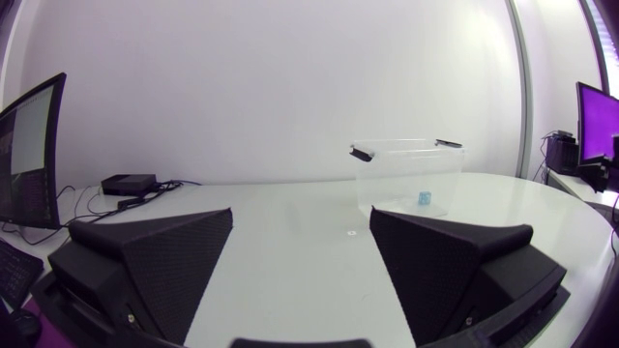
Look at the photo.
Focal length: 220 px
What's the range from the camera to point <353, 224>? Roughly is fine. Approx. 48cm
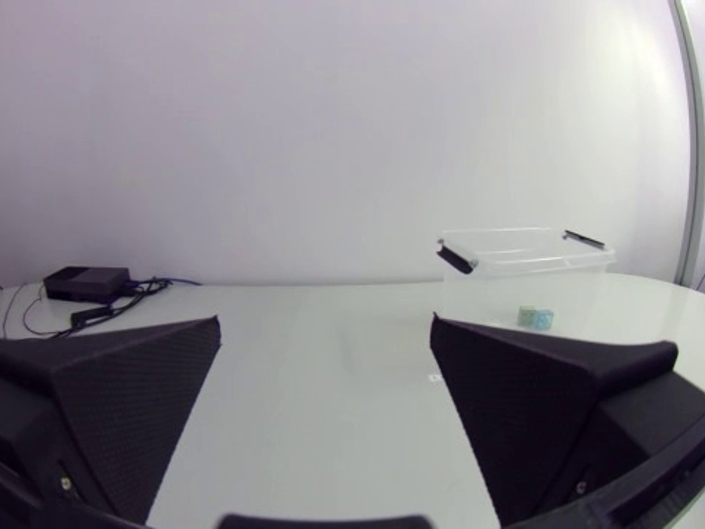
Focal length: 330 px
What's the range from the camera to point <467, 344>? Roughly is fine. Approx. 9cm
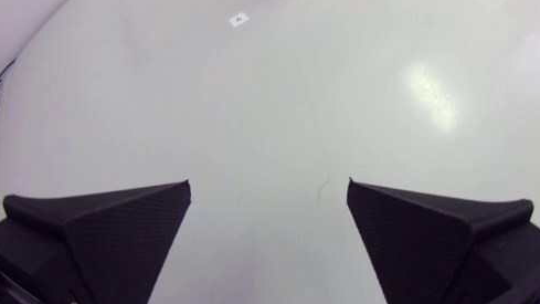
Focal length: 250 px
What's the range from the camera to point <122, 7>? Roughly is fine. Approx. 28cm
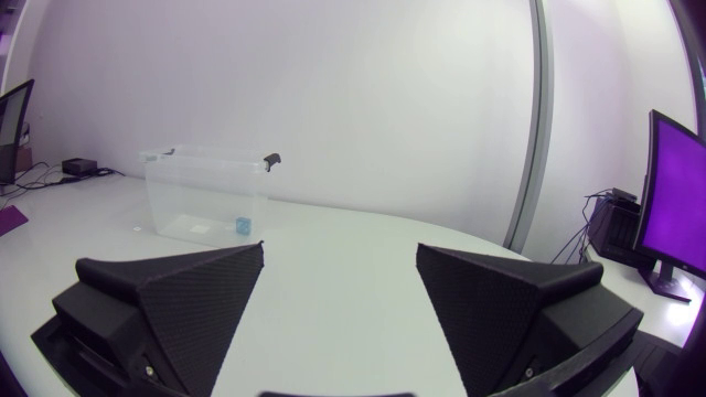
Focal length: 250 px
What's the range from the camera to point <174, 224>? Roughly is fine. Approx. 43cm
